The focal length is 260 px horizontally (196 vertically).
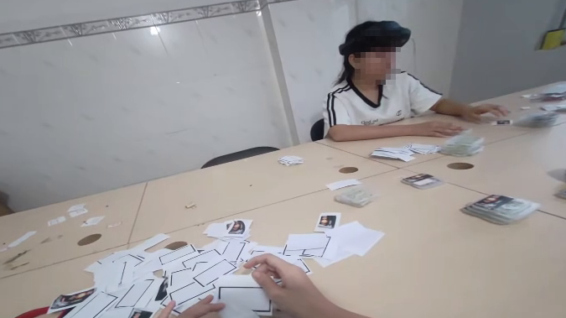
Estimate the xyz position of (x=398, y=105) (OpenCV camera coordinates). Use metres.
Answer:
(0.506, -0.296, 1.273)

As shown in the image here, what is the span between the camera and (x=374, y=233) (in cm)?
44.5

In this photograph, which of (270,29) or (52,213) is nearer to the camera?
(52,213)

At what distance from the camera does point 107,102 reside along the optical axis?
1778mm

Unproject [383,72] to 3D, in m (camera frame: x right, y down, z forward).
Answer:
(0.382, -0.427, 1.144)

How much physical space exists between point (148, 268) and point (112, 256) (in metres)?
0.130

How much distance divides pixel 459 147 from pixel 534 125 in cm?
33.4

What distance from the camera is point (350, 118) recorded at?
46.86 inches

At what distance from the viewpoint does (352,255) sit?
0.393 m

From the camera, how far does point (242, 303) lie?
26.9cm

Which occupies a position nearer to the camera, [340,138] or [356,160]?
[356,160]

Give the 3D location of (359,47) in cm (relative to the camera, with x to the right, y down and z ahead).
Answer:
(27.7, -52.1, 110.3)

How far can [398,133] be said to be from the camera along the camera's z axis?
3.260 ft

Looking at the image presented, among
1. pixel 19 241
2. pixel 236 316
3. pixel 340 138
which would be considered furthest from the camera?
pixel 340 138

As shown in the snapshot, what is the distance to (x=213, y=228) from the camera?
538 mm

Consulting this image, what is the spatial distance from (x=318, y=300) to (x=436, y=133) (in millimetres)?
916

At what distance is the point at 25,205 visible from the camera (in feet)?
6.090

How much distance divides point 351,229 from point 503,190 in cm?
32.9

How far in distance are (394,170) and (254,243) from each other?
458mm

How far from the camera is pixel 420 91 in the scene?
1.275 m

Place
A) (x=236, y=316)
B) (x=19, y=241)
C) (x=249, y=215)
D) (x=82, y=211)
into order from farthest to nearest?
(x=82, y=211), (x=19, y=241), (x=249, y=215), (x=236, y=316)

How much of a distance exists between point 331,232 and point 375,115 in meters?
0.931
